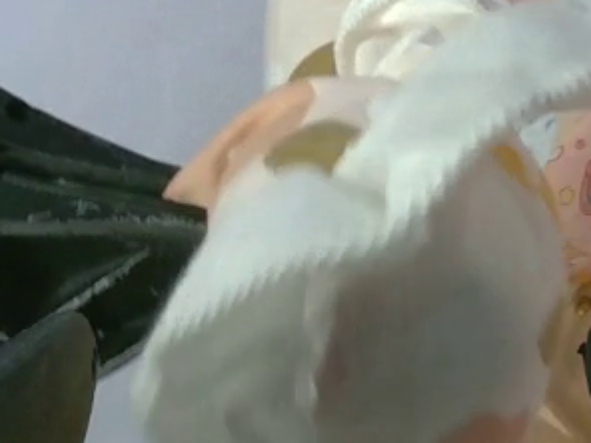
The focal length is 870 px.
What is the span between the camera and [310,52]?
256 millimetres

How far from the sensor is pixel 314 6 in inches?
10.33

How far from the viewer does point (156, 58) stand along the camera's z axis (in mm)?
816

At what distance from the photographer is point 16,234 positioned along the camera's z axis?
213 millimetres

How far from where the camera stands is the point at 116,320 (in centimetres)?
23.2

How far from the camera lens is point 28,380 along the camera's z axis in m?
0.118

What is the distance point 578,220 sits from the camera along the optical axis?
44.9 cm

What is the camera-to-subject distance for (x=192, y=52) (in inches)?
32.51

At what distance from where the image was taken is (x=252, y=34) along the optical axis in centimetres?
84.1
